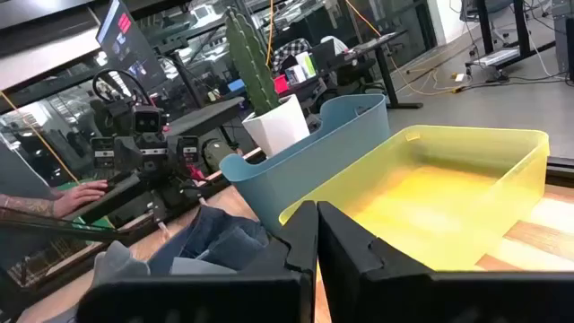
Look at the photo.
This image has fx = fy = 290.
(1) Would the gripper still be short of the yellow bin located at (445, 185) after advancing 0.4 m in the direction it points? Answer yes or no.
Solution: no
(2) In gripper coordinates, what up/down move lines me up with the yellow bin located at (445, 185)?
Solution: 10.9 cm down
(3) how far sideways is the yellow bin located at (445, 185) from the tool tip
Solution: 19.5 cm to the right
